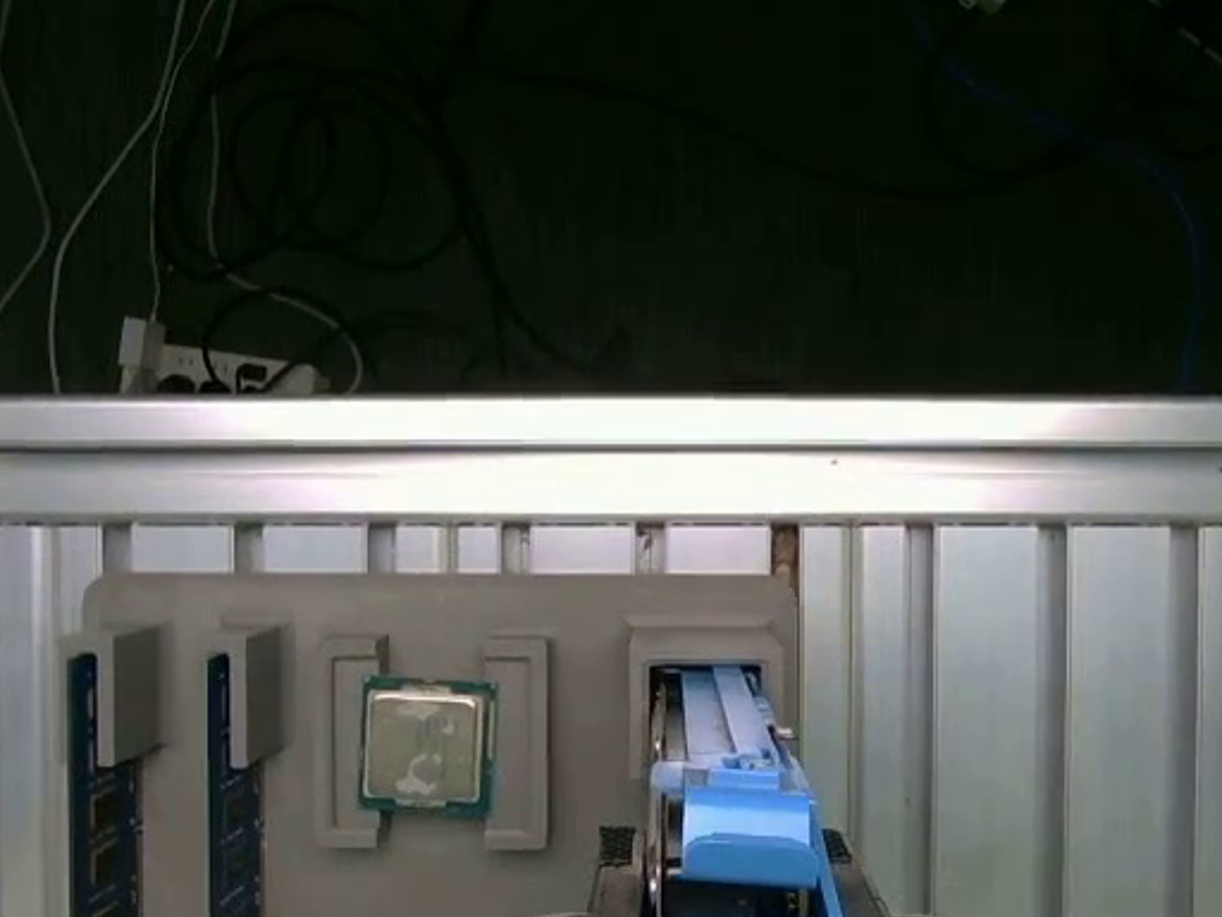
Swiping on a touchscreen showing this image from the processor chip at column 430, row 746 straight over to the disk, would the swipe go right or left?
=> Right.
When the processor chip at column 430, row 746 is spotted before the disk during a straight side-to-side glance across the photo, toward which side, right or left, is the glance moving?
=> Right.
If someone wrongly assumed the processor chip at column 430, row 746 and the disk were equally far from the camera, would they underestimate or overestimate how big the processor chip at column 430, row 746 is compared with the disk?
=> Underestimate.
